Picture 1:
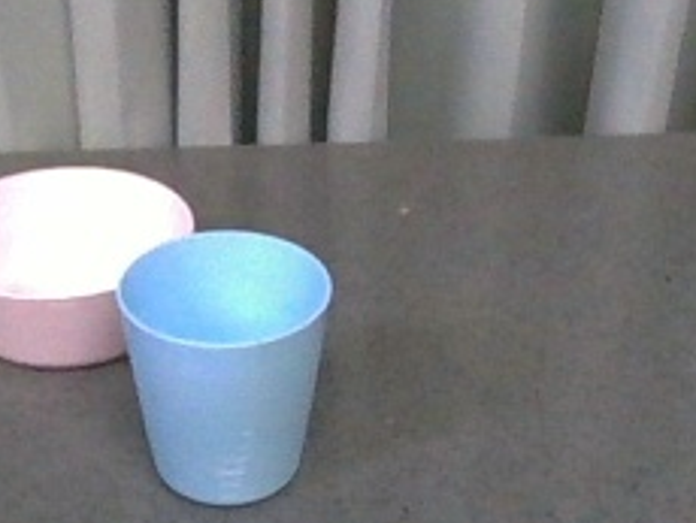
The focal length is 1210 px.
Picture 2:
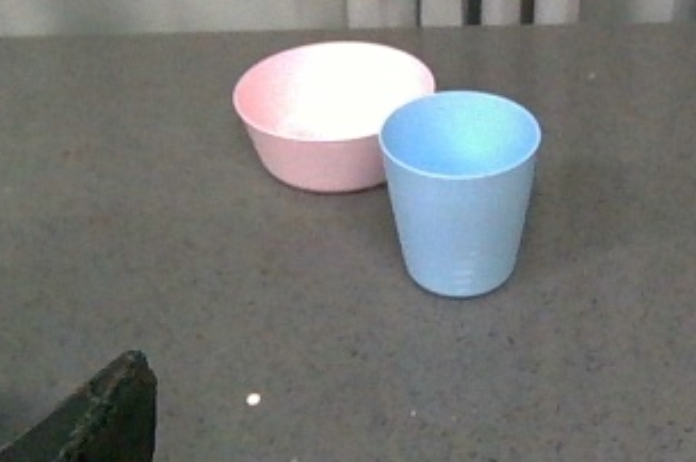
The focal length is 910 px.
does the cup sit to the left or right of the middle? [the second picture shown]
right
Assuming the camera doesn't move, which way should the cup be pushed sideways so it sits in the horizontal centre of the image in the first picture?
right
